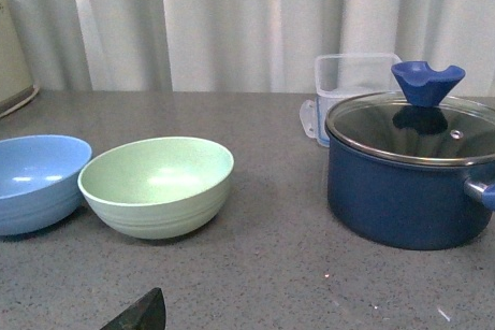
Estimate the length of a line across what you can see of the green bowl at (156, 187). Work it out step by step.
True size ≈ 12.1 cm
Opposite edges: (79, 187), (229, 187)
Apparent size = 229 − 79 = 150 px
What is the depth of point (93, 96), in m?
0.747
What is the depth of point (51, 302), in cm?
31.1
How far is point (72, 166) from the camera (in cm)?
43.0
